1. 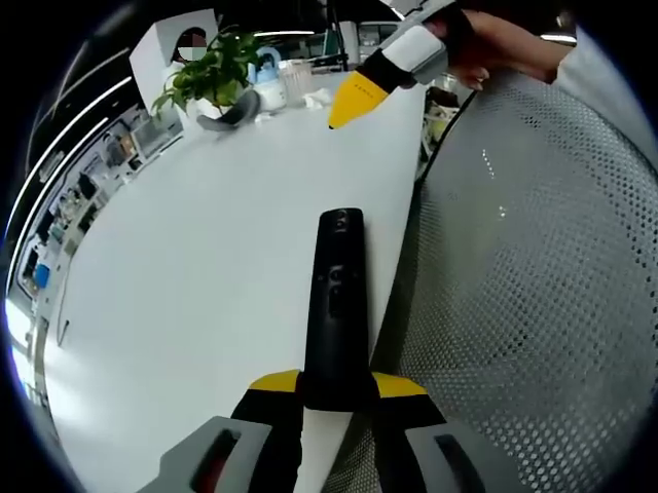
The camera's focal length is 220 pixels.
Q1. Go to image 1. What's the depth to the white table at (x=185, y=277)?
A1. Approx. 18.0 centimeters.

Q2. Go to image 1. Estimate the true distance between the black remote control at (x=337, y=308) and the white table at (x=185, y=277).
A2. Approx. 16.8 centimeters.

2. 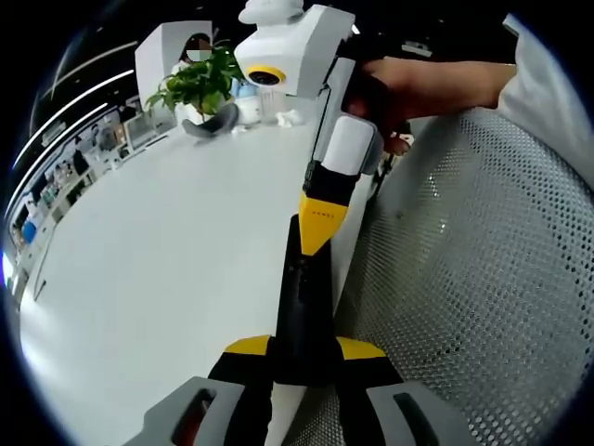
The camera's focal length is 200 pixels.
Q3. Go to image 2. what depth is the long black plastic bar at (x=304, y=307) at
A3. Approx. 12.0 centimeters.

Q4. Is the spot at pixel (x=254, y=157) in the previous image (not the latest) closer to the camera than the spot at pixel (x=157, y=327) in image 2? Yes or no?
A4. No.

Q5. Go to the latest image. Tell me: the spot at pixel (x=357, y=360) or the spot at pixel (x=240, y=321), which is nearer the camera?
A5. The spot at pixel (x=357, y=360).

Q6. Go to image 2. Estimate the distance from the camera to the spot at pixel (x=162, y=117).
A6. Approx. 169.8 centimeters.

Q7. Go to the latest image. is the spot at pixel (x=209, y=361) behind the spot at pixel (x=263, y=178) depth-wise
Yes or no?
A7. No.

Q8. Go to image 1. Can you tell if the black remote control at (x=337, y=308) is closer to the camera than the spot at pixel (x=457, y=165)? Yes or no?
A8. Yes.

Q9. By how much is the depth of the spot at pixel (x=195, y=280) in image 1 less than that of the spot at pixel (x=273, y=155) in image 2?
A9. 15.2 centimeters.

